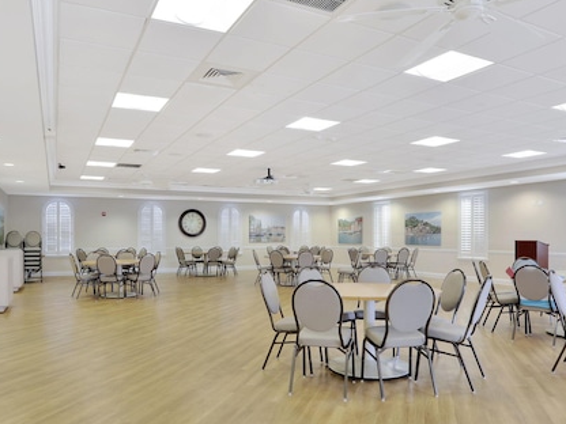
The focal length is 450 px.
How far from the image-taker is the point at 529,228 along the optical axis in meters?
11.7

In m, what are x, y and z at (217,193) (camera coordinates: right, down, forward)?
(-2.35, -0.63, 15.75)

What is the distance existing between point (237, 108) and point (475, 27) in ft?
9.77

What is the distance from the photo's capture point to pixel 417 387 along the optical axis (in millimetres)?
3877

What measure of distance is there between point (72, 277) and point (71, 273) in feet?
2.83

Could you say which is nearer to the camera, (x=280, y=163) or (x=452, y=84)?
(x=452, y=84)

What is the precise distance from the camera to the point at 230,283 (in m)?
12.4

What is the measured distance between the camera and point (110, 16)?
3.36 metres

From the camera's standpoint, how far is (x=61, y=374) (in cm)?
417

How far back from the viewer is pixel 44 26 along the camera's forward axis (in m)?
3.33

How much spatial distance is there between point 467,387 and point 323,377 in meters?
1.26

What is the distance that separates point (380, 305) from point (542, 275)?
1.90m

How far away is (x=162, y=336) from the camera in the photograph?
228 inches

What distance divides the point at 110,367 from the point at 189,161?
19.8 ft

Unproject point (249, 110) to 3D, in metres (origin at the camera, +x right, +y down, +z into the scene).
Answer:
(-0.45, -1.32, 5.94)

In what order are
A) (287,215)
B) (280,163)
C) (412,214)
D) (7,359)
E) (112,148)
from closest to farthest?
(7,359) → (112,148) → (280,163) → (412,214) → (287,215)

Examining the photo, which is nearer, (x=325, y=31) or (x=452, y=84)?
(x=325, y=31)

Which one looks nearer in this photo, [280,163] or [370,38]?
[370,38]

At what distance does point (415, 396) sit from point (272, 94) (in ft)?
11.5

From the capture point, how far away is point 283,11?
133 inches

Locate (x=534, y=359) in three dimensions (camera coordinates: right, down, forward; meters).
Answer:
(2.70, 1.60, 4.86)

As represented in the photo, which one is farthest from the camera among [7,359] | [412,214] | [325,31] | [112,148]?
[412,214]

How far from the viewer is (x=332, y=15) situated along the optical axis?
11.3 feet
